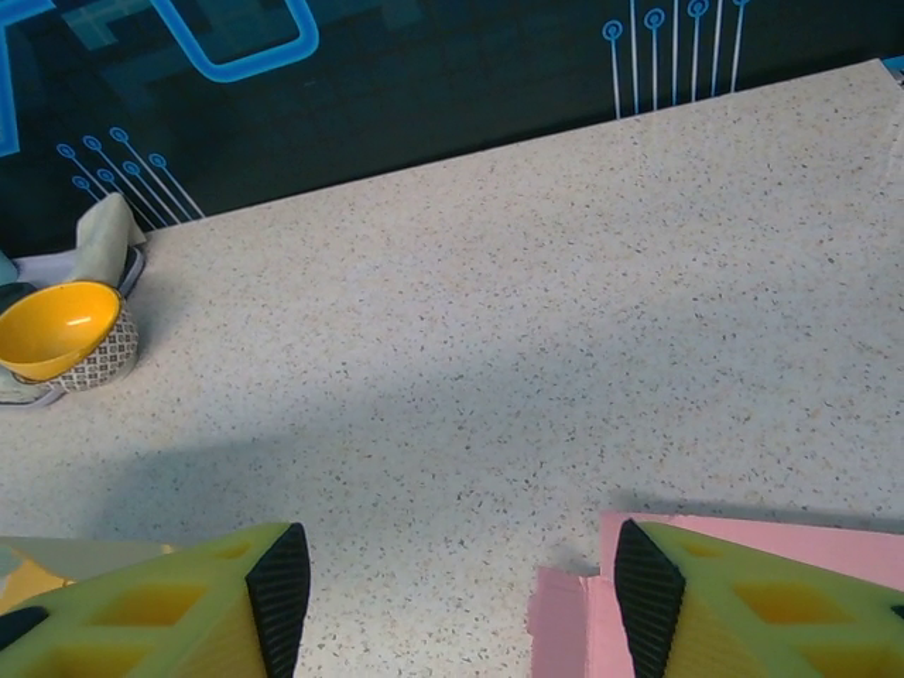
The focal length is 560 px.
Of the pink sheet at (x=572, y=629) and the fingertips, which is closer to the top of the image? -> the fingertips
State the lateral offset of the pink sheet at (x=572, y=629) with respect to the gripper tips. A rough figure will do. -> 7cm to the right
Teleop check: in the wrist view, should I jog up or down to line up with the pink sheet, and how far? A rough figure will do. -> 21cm down
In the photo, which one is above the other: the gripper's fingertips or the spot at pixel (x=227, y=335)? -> the spot at pixel (x=227, y=335)
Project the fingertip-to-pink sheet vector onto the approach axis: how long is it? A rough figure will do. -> 14cm
